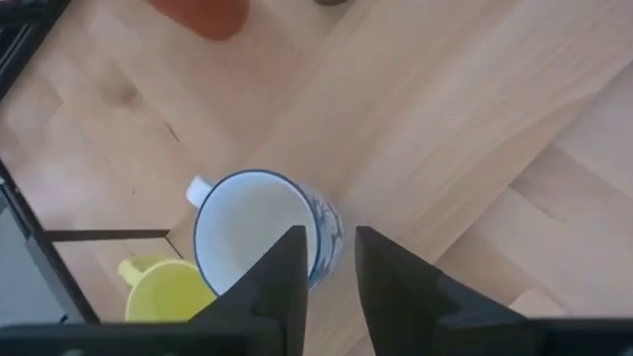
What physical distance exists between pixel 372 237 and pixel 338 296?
0.22m

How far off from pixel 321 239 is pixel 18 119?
571 mm

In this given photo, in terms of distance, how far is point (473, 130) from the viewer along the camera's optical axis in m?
0.29

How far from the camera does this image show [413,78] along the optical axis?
0.31m

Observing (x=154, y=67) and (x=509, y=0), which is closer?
(x=509, y=0)

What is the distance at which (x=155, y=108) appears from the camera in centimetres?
45.0

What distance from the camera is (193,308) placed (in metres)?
0.28

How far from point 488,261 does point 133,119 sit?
43.1cm

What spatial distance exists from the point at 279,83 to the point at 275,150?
3.83 inches

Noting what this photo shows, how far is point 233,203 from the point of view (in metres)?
0.23

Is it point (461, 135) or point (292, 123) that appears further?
point (292, 123)

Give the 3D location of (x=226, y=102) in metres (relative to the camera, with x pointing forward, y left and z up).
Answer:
(0.420, 0.104, 0.087)

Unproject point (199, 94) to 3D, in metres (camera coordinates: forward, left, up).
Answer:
(0.433, 0.140, 0.099)

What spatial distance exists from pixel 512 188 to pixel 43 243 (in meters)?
0.56

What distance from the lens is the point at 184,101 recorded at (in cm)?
43.8

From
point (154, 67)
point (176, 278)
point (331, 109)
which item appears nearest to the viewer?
point (176, 278)

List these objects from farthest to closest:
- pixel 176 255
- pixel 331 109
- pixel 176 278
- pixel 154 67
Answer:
pixel 154 67 > pixel 176 255 > pixel 331 109 > pixel 176 278

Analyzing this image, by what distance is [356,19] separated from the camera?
337 millimetres

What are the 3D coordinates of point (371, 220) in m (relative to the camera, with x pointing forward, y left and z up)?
(0.307, -0.045, -0.035)

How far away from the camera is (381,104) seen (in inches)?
12.55

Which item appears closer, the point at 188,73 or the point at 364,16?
the point at 364,16

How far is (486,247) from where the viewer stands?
1.029 feet

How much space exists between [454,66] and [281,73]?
0.595 feet
